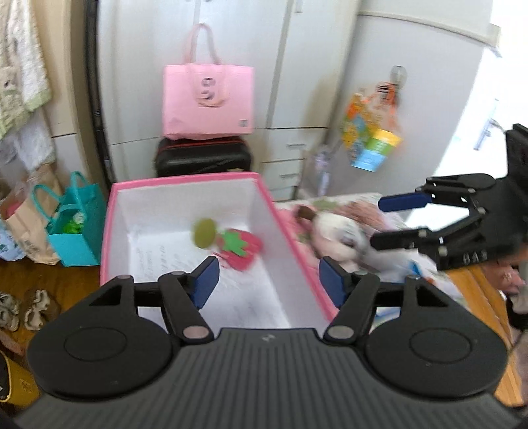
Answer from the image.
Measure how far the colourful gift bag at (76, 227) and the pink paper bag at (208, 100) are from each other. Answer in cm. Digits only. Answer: 68.5
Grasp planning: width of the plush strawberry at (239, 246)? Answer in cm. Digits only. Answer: 6.3
